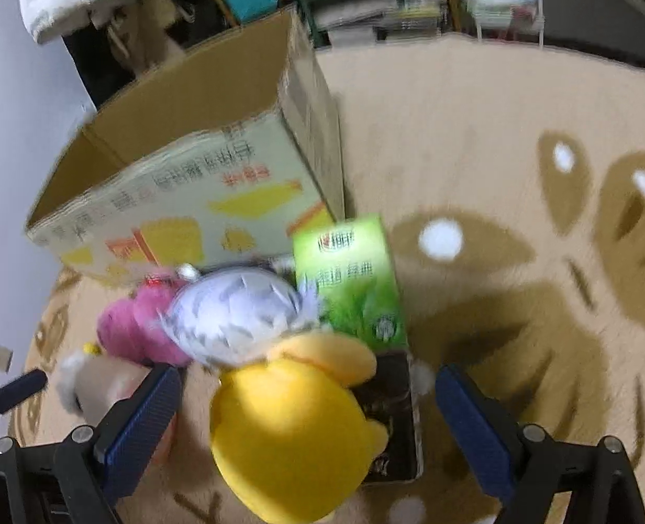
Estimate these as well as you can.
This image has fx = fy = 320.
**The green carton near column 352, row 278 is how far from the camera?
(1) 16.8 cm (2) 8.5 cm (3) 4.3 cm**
(1)

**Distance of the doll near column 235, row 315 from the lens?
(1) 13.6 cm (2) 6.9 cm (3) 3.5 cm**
(1)

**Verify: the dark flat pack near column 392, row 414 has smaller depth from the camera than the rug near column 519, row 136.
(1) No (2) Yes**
(2)

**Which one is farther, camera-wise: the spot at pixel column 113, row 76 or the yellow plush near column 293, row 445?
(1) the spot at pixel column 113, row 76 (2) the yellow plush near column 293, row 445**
(1)

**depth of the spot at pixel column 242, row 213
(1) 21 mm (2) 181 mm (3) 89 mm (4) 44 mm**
(2)

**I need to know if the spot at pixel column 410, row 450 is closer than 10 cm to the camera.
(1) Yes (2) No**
(2)

